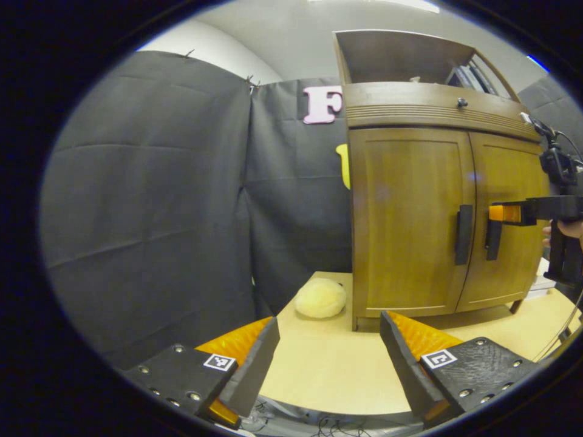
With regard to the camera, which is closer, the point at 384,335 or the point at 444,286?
the point at 384,335

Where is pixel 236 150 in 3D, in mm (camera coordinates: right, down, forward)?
(-311, -414, 966)

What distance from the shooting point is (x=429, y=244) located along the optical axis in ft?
1.015

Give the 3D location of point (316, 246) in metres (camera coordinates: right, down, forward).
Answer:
(0.122, 0.159, 0.966)

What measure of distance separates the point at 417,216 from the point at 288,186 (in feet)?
2.403

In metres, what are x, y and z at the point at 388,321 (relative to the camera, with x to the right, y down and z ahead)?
(0.066, 0.087, 0.109)

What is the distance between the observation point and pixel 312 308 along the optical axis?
19.23 inches

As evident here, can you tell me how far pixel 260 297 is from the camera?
3.604 ft

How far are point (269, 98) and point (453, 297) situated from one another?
1339 millimetres

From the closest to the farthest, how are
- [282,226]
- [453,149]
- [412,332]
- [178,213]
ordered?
[412,332] → [453,149] → [178,213] → [282,226]

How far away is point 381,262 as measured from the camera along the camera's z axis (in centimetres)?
35.4

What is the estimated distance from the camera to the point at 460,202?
0.889 feet

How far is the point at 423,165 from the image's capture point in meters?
0.296

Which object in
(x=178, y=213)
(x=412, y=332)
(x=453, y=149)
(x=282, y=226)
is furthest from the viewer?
(x=282, y=226)

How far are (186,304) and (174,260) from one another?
0.802ft

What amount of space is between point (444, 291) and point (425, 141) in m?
0.373

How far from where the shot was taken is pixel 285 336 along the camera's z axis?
422mm

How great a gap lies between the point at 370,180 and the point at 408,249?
0.576 ft

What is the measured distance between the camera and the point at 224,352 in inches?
3.28

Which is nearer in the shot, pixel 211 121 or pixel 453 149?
pixel 453 149

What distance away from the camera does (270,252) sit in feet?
3.420

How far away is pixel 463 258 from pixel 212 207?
95.7cm

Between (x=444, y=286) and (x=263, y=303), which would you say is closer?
(x=444, y=286)
